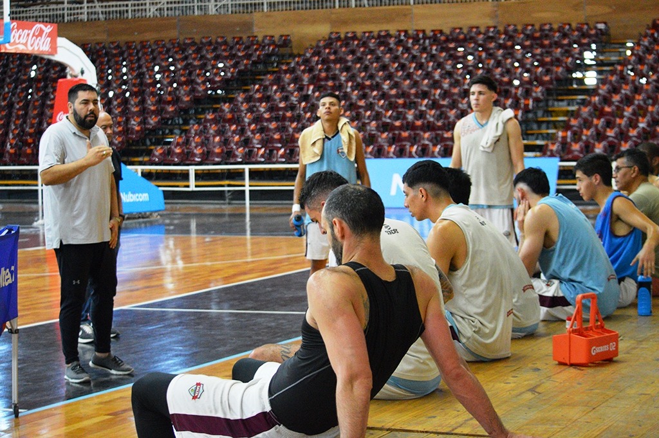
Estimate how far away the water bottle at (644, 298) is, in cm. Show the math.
Edges: (644, 275), (644, 316)
True span ≈ 28.7 cm
Apparent span = 316 - 275 = 41 px
Focal length ≈ 880 px
Distance = focal length * true span / apparent span = 880 * 28.7 / 41 = 616.0 cm
